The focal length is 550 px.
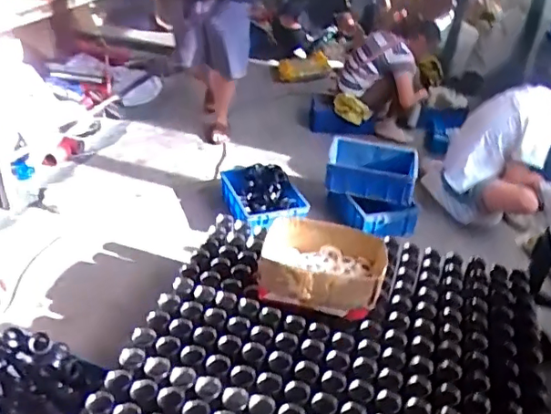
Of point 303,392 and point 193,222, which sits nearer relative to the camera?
point 303,392

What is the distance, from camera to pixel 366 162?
2.80 meters

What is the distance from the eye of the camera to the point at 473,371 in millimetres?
1540

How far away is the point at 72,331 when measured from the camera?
2.08 metres

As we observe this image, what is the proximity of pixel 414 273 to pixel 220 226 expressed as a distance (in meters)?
0.73

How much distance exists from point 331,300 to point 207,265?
0.57m

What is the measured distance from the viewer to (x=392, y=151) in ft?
9.22

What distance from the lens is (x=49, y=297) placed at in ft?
6.99

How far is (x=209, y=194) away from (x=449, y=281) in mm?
1422

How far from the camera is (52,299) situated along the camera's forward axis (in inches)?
83.97

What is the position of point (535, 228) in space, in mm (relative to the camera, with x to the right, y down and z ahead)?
(1274, 105, 2663)

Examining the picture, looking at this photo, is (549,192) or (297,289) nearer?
(297,289)

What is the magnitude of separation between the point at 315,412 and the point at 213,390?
10.81 inches

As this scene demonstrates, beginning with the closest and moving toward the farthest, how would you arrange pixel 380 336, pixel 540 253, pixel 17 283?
pixel 380 336, pixel 540 253, pixel 17 283

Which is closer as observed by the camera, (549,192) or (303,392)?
(303,392)

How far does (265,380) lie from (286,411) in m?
0.11

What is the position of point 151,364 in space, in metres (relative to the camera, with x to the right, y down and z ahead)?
(-0.337, 0.428, 1.506)

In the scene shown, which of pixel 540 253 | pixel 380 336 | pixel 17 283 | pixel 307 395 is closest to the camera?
pixel 307 395

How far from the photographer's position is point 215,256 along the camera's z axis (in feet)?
6.56

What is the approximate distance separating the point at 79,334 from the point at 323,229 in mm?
1006

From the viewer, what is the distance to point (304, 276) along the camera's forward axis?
1.63 metres

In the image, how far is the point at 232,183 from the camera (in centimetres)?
284.7

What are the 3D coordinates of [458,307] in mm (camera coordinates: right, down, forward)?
(600, 330, 1783)
